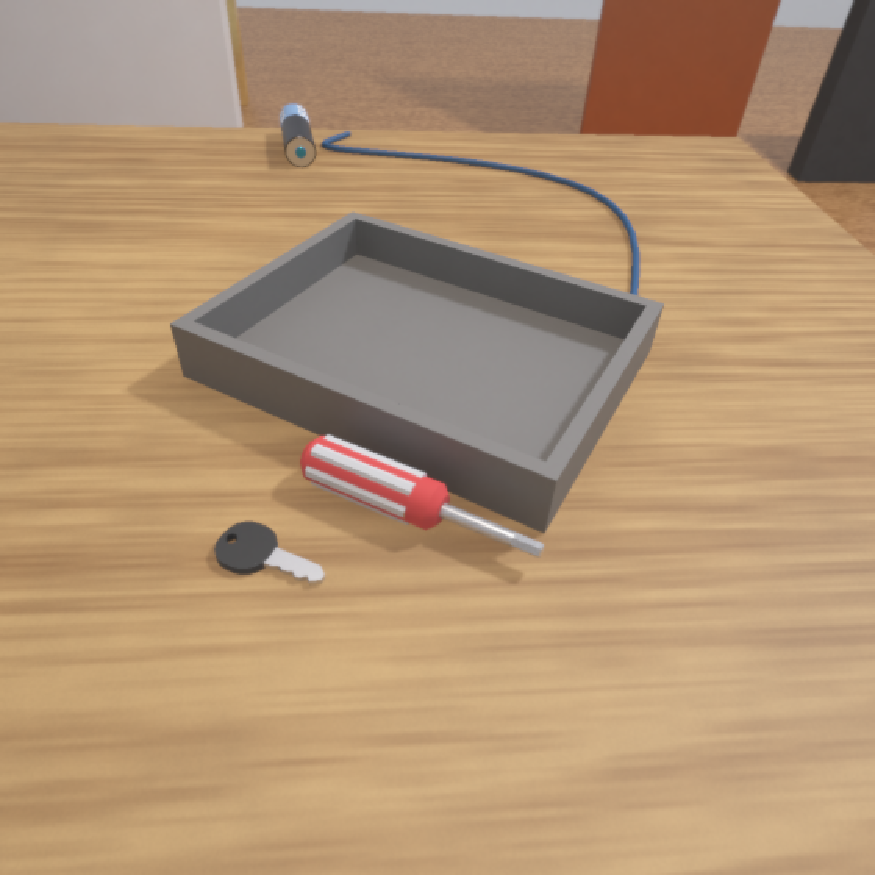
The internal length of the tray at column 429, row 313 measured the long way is 15.5 cm.
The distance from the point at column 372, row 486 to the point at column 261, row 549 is 4.1 cm.
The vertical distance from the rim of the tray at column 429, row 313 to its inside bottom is 2.0 cm.
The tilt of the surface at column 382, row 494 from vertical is 37 degrees.
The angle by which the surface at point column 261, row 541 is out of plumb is 90 degrees.
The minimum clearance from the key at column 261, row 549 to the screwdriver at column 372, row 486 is 2.2 cm.
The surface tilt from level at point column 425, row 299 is 0 degrees.
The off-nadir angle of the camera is 48 degrees.
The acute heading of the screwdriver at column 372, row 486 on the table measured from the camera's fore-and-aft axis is 65 degrees.
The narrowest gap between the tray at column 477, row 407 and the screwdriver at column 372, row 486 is 0.7 cm.
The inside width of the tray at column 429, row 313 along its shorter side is 11.6 cm.
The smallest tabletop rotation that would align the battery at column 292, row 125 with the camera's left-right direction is 77 degrees.
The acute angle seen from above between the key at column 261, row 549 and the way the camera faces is 68 degrees.
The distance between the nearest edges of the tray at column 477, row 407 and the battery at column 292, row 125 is 13.2 cm.
